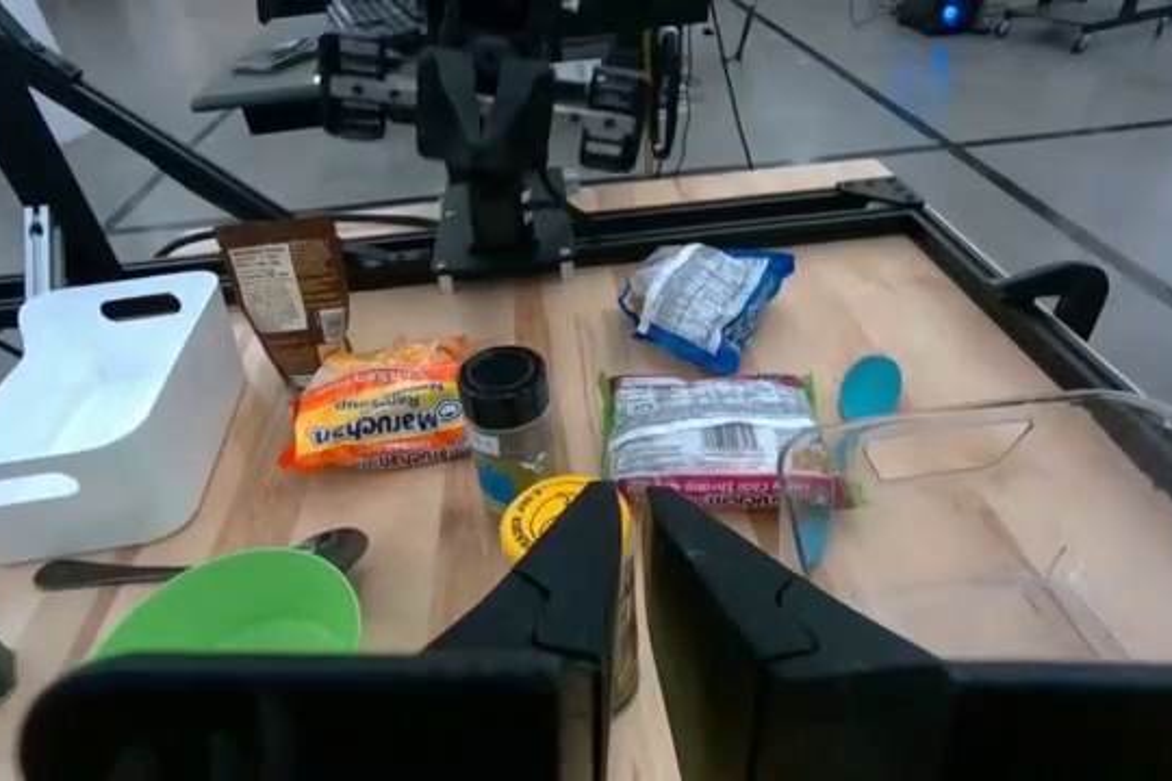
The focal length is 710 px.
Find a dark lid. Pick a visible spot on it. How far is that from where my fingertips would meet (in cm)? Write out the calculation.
Where the fingertips would meet: at (636, 514), depth ~ 10.9 cm
Dark lid: at (506, 369), depth ~ 34.5 cm
Forward = object depth - fingertip depth = 34.5 - 10.9 = 23.6 cm
Right of the fingertips ~ -4.0 cm
Down from the fingertips ~ -3.0 cm
Total distance = sqrt(forward**2 + right**2 + down**2) = sqrt(23.6**2 + (-4.0)**2 + (-3.0)**2) = 24.1 cm
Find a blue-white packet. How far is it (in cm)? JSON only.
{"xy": [699, 291], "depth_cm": 49.6}
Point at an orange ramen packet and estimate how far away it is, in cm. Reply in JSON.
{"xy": [380, 421], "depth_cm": 44.6}
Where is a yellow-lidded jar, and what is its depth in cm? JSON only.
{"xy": [534, 506], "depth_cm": 26.8}
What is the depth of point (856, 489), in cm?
39.6
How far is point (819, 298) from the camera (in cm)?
56.8
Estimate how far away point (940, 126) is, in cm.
336.9
